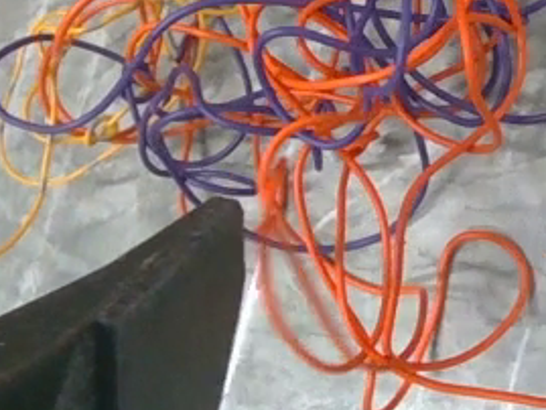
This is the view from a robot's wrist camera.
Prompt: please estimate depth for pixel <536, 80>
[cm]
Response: 19.4 cm or so.

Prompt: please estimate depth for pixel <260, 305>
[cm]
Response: 24.3 cm or so.

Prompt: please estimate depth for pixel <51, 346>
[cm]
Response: 9.1 cm or so.

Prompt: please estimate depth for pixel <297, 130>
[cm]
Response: 22.5 cm or so.

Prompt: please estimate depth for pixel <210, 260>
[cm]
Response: 12.4 cm or so.

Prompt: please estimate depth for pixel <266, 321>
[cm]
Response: 24.3 cm or so.

